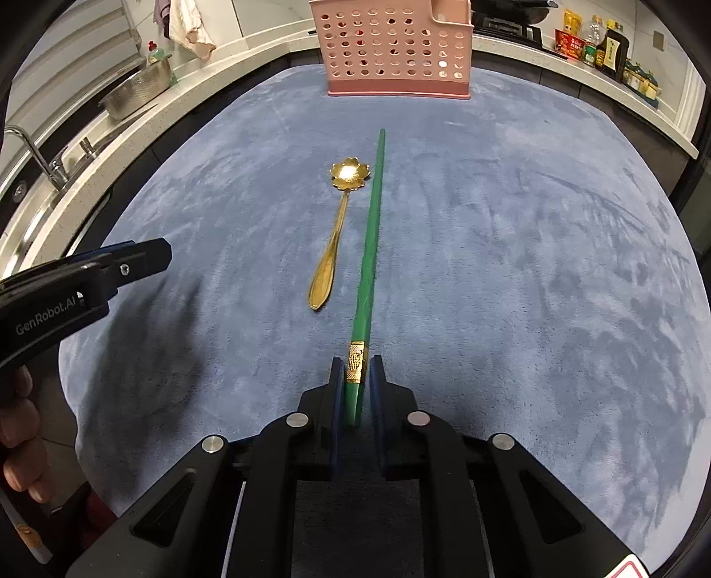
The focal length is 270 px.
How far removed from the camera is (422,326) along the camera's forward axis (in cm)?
13.2

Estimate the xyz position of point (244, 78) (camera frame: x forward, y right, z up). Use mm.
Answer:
(430, -254, 494)

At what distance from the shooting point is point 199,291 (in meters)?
0.162

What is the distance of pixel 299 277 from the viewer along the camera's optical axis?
0.509 feet

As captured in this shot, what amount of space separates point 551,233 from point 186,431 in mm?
257

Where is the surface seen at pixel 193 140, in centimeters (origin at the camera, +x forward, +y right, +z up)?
(30.1, -23.9, 23.2)

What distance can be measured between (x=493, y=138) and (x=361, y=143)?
0.126 m

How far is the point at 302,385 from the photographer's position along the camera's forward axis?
0.126 meters

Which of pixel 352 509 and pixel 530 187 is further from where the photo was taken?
pixel 530 187

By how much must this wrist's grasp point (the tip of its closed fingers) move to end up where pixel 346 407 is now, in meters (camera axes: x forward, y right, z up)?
(-0.013, -0.006, -0.012)

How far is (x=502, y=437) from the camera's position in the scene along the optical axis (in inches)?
2.59

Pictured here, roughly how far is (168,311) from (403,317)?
0.155 m

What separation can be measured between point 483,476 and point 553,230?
16.4 cm

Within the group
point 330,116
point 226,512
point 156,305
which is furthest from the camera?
point 330,116

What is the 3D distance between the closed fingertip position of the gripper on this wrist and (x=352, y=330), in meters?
0.022

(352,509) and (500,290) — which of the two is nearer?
(352,509)

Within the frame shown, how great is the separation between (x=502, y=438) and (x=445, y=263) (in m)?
0.102

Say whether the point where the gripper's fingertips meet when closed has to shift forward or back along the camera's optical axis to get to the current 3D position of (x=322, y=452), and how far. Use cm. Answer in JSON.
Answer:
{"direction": "back", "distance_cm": 6.1}

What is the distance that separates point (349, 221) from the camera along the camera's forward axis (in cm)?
17.1

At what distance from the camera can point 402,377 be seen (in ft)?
0.399

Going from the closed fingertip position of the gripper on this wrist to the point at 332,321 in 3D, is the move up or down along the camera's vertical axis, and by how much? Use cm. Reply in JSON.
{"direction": "up", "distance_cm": 2.5}

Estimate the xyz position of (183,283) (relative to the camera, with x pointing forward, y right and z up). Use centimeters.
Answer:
(16.8, -12.4, 1.1)

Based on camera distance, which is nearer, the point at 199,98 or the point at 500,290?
the point at 500,290

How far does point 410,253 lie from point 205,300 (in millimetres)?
131

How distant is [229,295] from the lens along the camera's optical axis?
157mm

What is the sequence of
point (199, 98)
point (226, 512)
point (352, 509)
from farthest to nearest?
1. point (199, 98)
2. point (352, 509)
3. point (226, 512)

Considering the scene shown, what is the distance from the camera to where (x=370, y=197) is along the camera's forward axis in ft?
0.589
